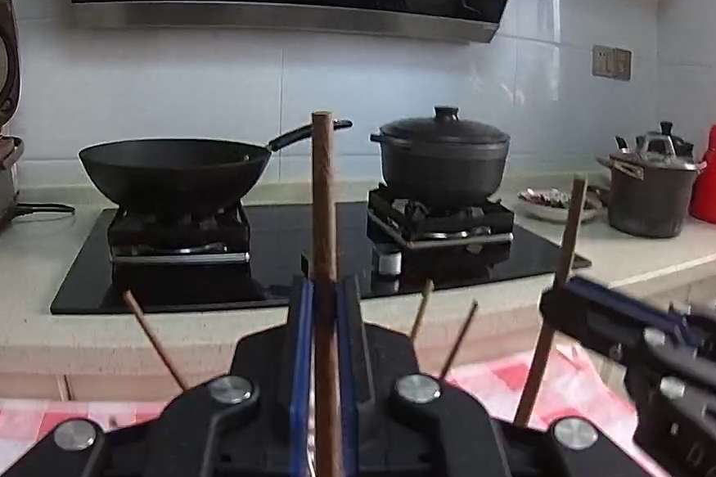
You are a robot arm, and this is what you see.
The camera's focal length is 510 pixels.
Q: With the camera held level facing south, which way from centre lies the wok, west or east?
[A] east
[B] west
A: A
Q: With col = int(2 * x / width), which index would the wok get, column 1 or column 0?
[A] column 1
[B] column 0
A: B
